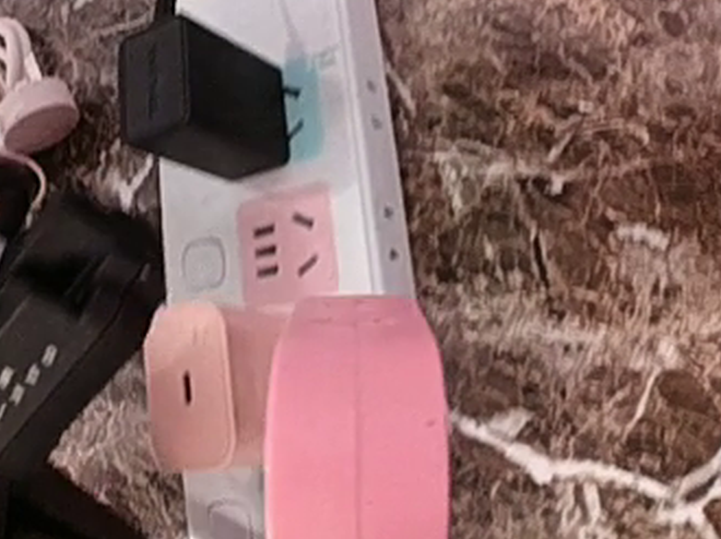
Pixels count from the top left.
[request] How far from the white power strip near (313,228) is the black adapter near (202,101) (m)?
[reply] It comes to 0.052 meters.
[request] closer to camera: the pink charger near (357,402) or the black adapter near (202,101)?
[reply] Going with the pink charger.
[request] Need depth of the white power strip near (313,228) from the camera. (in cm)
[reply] About 22.1 centimeters.
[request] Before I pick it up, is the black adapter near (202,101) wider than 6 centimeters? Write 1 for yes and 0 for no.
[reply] 0
